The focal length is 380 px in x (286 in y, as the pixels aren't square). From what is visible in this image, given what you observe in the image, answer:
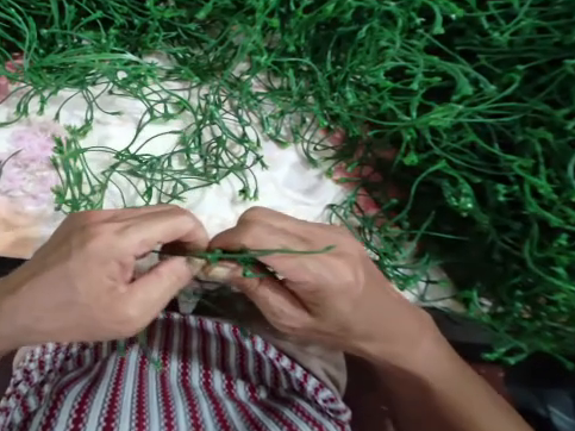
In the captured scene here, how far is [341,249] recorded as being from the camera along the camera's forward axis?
19.8 cm

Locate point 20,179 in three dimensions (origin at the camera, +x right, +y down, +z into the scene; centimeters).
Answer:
(-20.2, -3.3, 24.5)

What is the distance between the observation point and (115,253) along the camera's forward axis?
14.9cm

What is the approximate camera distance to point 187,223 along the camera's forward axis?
6.83 inches

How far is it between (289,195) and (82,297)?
197 mm

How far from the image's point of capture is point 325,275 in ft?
0.610

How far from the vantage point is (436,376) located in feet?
0.775

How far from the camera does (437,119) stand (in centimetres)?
26.6

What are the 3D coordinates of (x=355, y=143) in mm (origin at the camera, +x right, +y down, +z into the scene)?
(52, -77, 327)

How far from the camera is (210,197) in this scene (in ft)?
0.947

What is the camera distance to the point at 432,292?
0.325 m

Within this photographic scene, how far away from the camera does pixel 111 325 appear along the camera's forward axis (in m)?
0.153

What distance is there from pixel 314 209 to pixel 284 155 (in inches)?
2.39

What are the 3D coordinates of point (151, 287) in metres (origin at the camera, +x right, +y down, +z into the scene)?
(-0.060, 0.043, 0.167)
